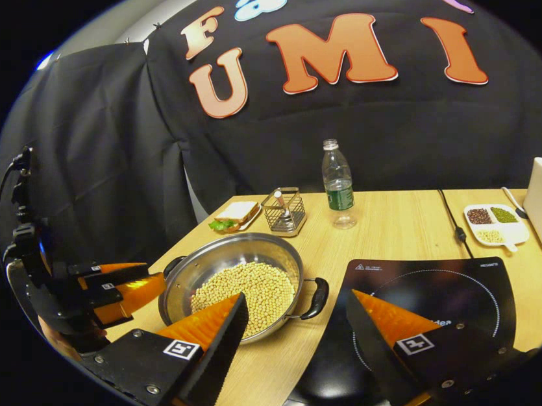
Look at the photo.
[request] in the picture how much farther away the spot at (282,256) is than the spot at (258,308)
[reply] 0.063 m.
[request] In this picture, how far from the camera is the spot at (258,294)?
[reply] 0.341 m.
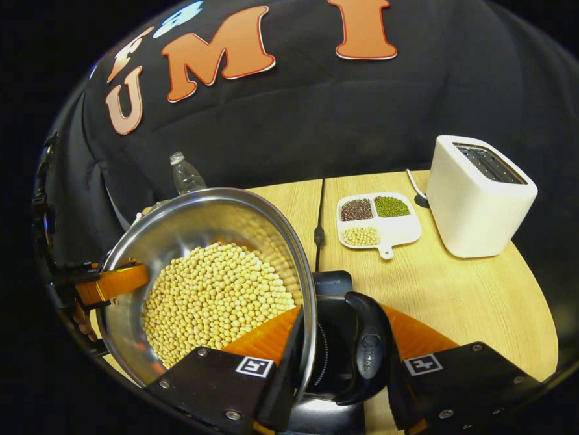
[request] In this picture, how far from the camera is the spot at (419,369)?
[reply] 0.048 m.
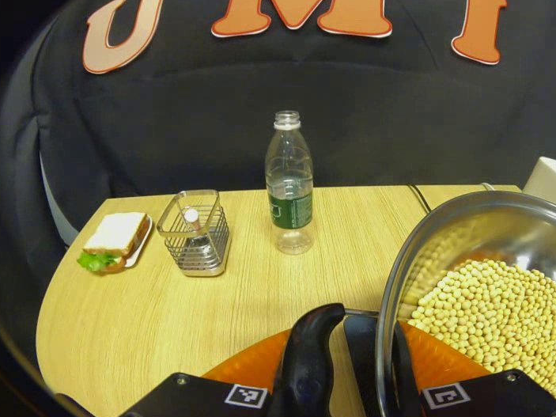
[request] In this picture, how far from the camera is the spot at (504,110)?
[reply] 0.377 m.
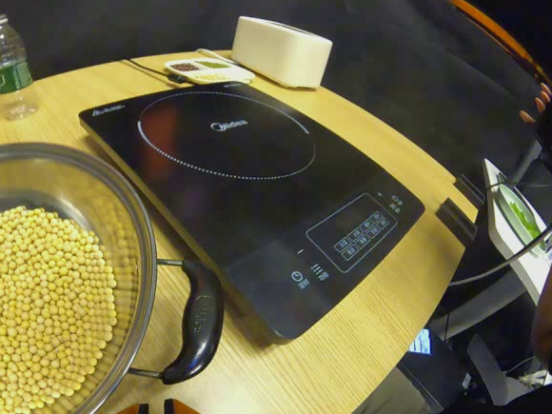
[request] In this picture, how far from the camera is the induction cooktop at (253,192)?
[reply] 0.242 m.
